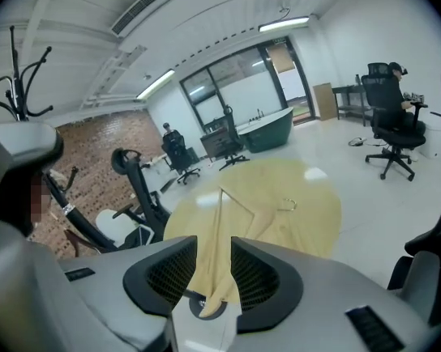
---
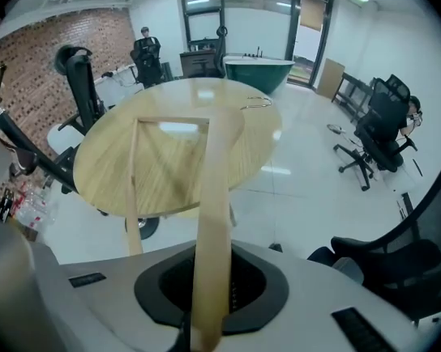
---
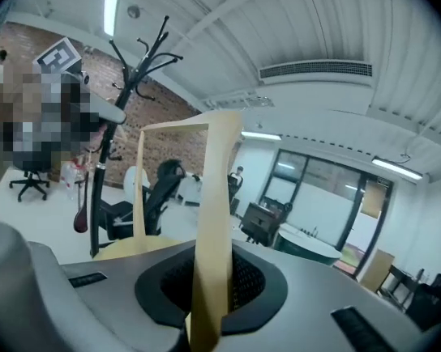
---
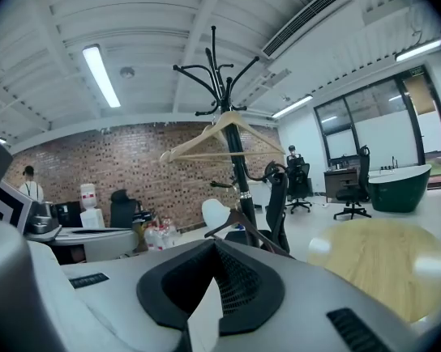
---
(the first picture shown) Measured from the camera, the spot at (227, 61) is 3.25 m away.
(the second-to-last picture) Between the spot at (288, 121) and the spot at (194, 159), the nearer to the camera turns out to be the spot at (288, 121).
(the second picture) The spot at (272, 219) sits 1.04 m from the camera.
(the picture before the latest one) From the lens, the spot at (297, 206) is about 3.75 m away.
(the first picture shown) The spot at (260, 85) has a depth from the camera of 3.51 m.
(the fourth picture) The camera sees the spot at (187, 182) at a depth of 2.80 m.
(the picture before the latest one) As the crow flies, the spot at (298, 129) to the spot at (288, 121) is 0.50 m.
